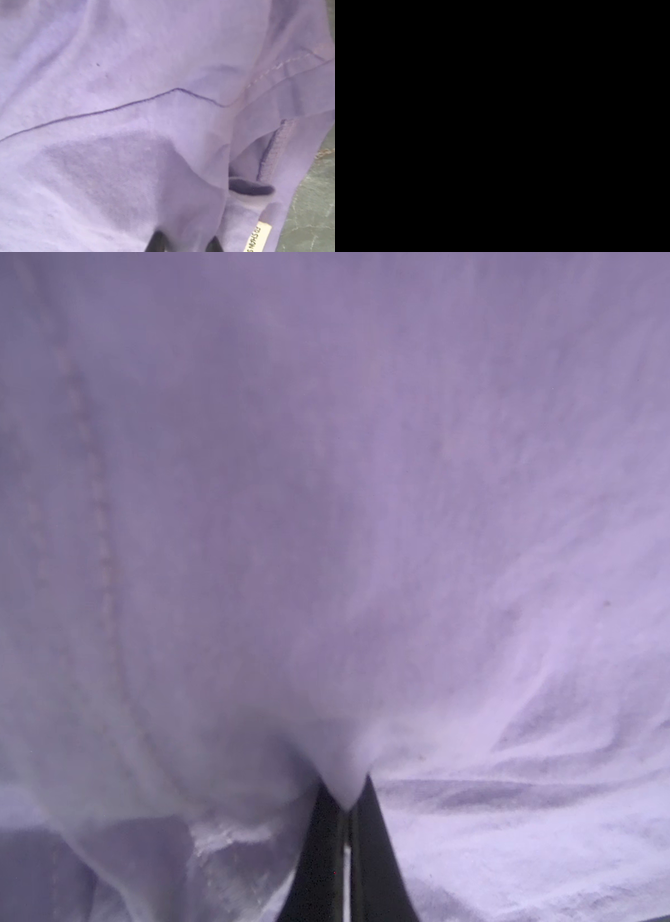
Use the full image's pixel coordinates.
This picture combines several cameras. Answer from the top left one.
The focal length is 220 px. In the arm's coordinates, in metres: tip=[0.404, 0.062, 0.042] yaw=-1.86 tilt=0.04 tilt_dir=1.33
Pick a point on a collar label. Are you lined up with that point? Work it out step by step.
Collar label: pixel (255, 248)
Going straight down, the gripper lands at: (185, 191)
Offset right in the picture ≈ 0.044 m
Offset up in the picture ≈ -0.041 m
Picture right, in the arm's axes = (cos(yaw), sin(yaw)) = (cos(-1.86), sin(-1.86)) = (-0.285, -0.958)
Picture up, in the arm's axes = (-sin(yaw), cos(yaw)) = (0.958, -0.285)
Move = offset right × picture right + offset up × picture up = 0.044 × (-0.285, -0.958) + (-0.041) × (0.958, -0.285) = (-0.052, -0.030) m
Target = tip + move = (0.404, 0.062) + (-0.052, -0.030) = (0.352, 0.032) m
Distance to move = √((-0.052)² + (-0.030)²) = 0.060 m
Lined up (within 0.02 m)? 0.060 ≥ 0.02, so no
